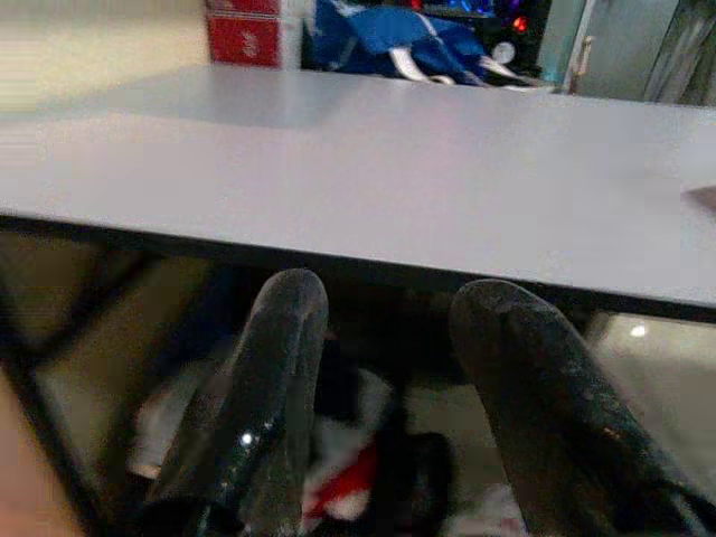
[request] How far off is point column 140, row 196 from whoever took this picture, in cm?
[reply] The depth is 32.7 cm.
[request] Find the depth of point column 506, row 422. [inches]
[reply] Maybe 3.1 in.
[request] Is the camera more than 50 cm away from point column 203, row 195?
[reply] no
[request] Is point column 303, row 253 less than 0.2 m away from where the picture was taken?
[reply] no
